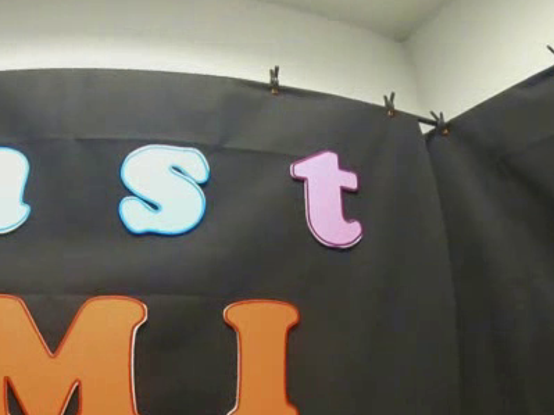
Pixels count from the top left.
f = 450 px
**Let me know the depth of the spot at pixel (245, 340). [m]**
0.97 meters

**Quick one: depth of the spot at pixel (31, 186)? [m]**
0.97 meters

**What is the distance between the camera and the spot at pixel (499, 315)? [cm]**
119 centimeters

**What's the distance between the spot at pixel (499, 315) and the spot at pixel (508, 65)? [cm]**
125 centimeters

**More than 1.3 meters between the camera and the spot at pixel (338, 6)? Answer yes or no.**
yes

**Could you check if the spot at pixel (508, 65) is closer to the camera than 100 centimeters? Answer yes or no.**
no

